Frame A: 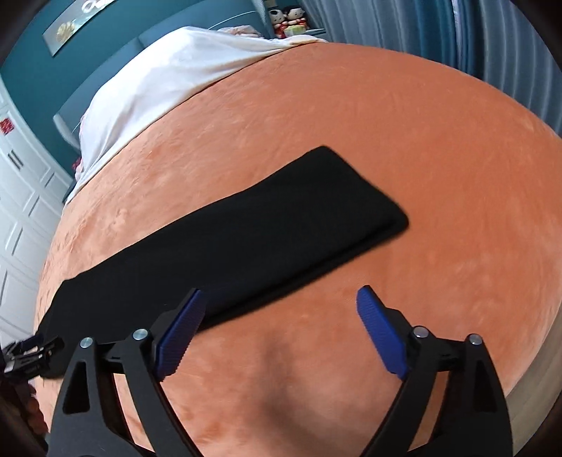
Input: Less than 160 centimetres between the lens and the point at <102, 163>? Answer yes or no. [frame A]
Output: Yes.
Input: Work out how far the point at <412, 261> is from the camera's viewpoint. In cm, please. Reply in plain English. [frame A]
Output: Roughly 15.1 centimetres.
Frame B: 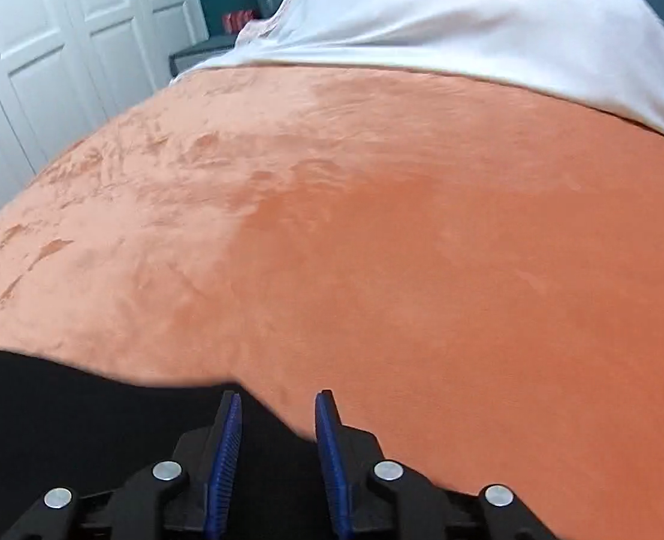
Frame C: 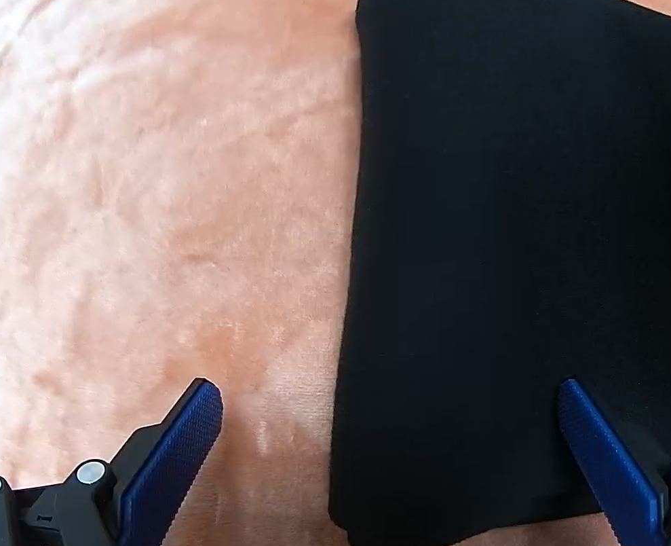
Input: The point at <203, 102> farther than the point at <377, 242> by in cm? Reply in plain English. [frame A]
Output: About 45.6 centimetres further away.
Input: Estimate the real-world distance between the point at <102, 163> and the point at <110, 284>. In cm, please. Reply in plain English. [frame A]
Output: The distance is about 94.2 centimetres.
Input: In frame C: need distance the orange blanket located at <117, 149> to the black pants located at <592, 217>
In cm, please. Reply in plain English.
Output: ~20.4 centimetres
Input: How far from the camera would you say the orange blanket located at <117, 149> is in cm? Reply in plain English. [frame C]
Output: It's roughly 17.6 centimetres from the lens.
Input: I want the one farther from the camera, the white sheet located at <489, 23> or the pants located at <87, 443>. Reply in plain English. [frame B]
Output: The more distant is the white sheet.
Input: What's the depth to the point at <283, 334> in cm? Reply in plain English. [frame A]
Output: Approximately 15.4 centimetres.
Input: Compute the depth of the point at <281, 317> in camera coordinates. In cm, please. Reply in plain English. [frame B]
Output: I'd estimate 23.4 centimetres.
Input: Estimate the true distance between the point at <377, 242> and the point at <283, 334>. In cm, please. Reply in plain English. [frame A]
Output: 10.7 centimetres or so.
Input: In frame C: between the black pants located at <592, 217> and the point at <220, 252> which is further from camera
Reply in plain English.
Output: The point at <220, 252>, I'd say.
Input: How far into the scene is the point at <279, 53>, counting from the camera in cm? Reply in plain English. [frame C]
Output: Approximately 18.3 centimetres.
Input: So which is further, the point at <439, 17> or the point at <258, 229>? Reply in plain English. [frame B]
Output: Farther: the point at <439, 17>
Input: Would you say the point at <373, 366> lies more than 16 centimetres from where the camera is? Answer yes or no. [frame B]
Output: Yes.
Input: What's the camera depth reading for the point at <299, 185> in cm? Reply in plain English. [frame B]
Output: Somewhere near 35.3 centimetres.
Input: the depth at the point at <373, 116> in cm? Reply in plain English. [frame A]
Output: That's 27.9 centimetres.
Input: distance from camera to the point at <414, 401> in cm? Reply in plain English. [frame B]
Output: The camera is 18.6 centimetres from the point at <414, 401>.
